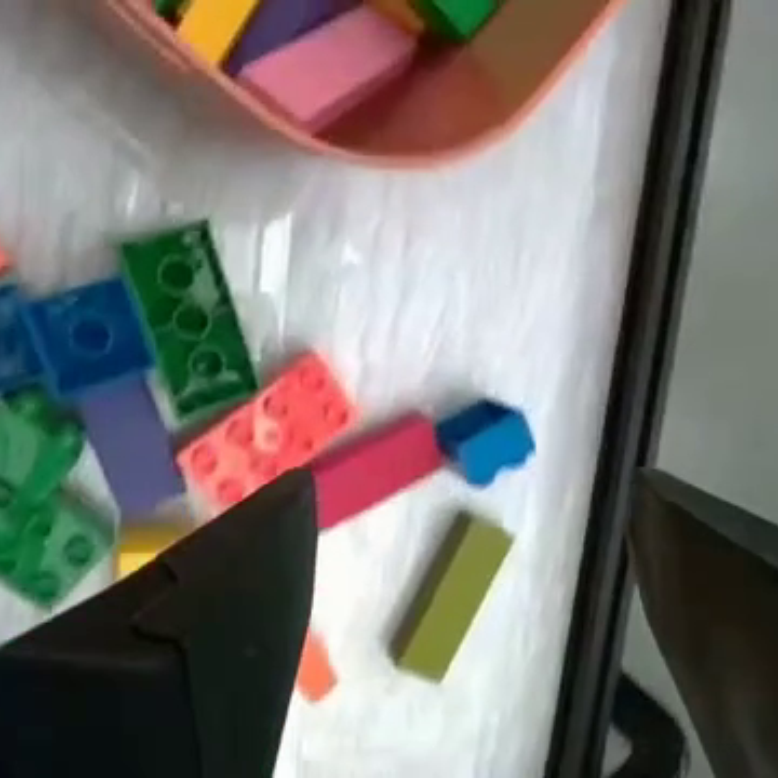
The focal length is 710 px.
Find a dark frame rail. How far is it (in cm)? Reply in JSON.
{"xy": [647, 325], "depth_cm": 31.9}
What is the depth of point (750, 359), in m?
1.44
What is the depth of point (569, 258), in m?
0.31
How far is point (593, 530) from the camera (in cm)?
33.9
